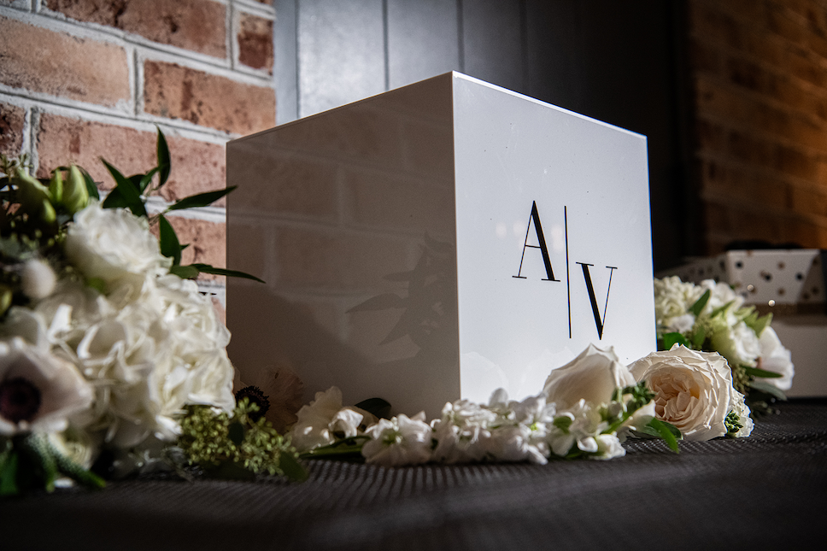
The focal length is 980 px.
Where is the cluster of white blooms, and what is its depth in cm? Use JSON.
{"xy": [496, 420], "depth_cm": 67.1}
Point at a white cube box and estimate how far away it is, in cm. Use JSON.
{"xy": [439, 243], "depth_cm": 72.7}
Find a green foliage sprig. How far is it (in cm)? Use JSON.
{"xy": [237, 444], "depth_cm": 64.3}
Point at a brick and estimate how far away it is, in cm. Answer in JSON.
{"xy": [129, 155], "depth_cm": 93.9}
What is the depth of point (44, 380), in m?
0.578
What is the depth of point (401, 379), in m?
0.749
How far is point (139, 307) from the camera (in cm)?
61.6
